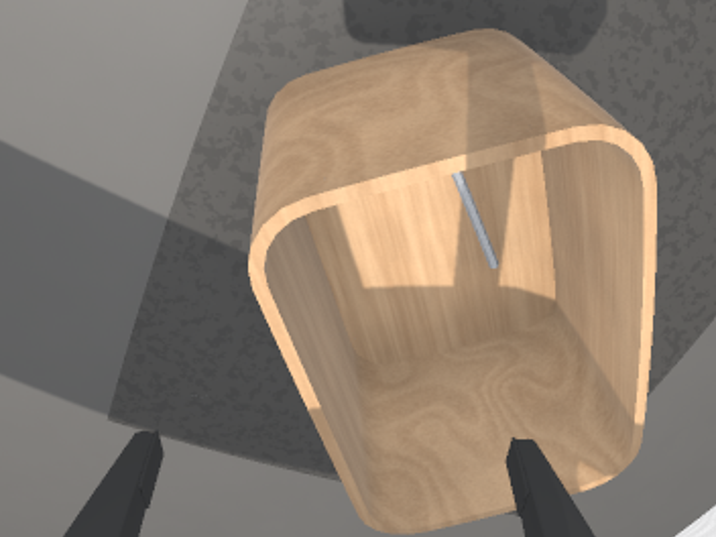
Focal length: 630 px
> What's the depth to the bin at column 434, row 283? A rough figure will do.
249mm
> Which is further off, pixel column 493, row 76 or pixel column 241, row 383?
Pixel column 241, row 383
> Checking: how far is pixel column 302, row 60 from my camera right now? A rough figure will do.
198mm
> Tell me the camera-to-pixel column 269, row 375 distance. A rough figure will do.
275mm
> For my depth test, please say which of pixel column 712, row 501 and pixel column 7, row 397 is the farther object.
Pixel column 712, row 501
